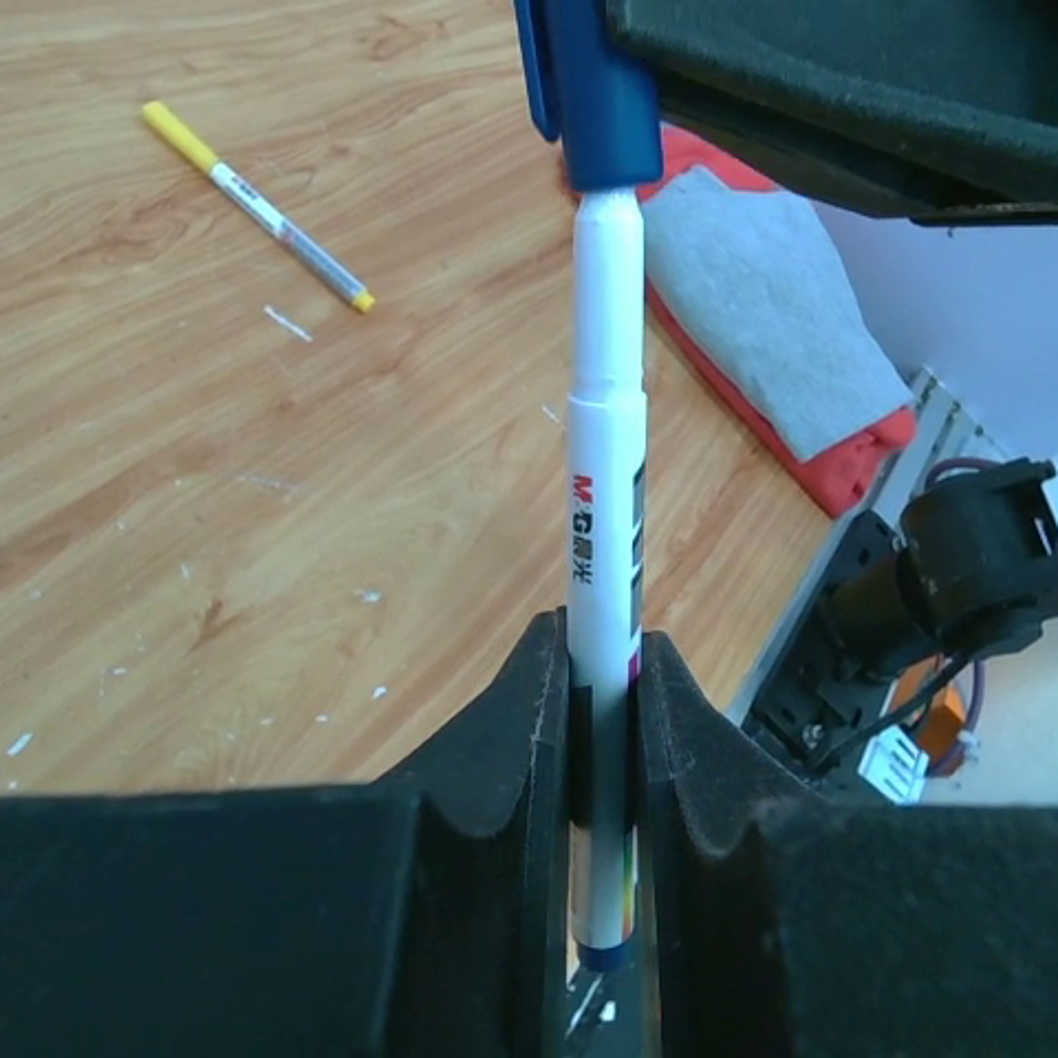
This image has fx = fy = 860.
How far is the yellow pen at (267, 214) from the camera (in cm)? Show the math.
Physical span ≈ 14.4 cm
Endpoints: (145, 105), (372, 308)
Span in the image = √((372 - 145)² + (308 - 105)²) = 305 px
Depth = focal length · physical span / span in the image = 860 · 14.4 / 305 = 40.6 cm
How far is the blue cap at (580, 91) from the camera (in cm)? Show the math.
Physical span ≈ 1.3 cm
Endpoints: (530, 99), (652, 82)
Span in the image = √((652 - 530)² + (99 - 82)²) = 123 px
Depth = focal length · physical span / span in the image = 860 · 1.3 / 123 = 9.1 cm
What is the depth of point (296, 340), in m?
0.413
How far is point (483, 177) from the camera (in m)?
0.540
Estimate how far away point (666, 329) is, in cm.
56.6
